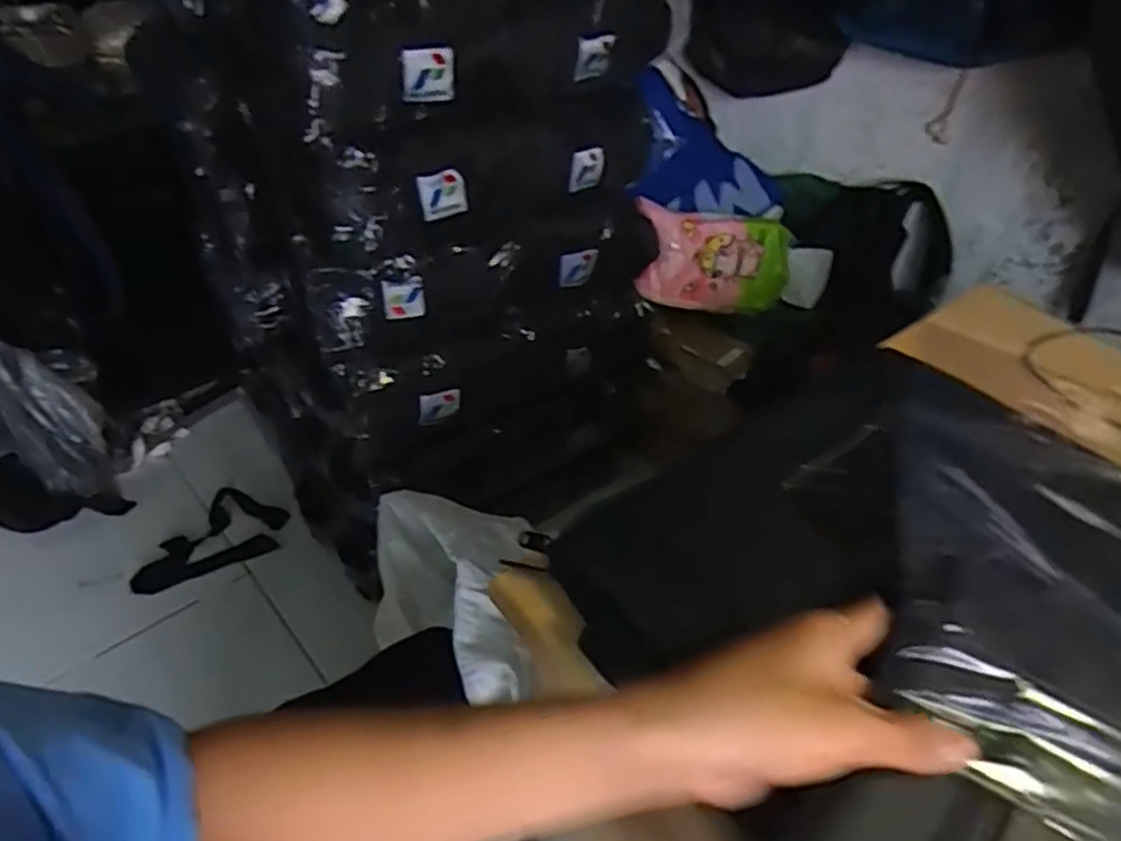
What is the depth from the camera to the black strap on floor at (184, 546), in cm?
136.6
